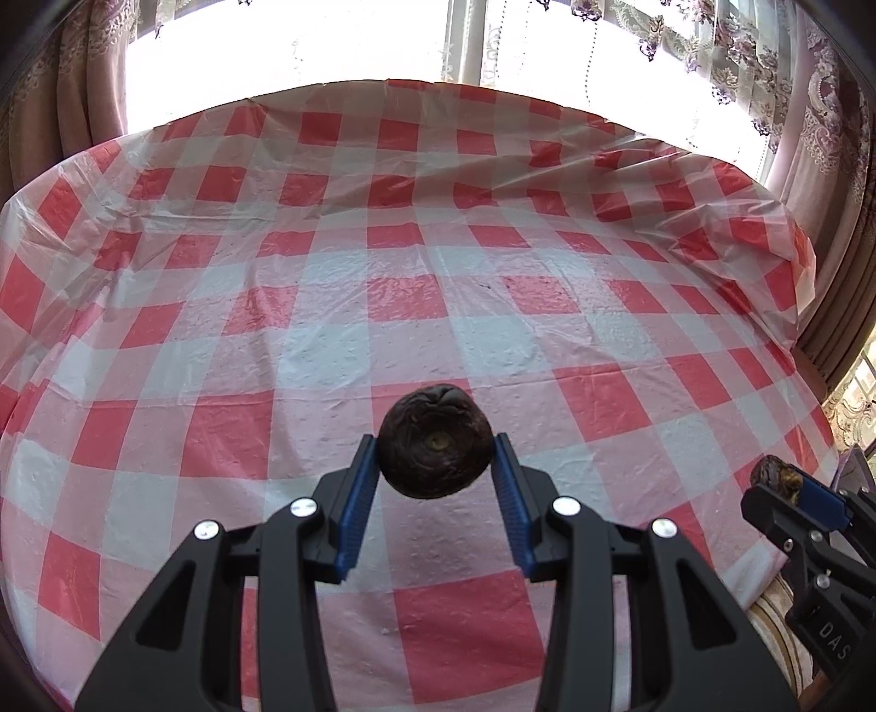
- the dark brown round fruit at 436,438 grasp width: 40 mm
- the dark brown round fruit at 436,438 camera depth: 110 mm
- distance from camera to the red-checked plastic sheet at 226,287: 248 mm
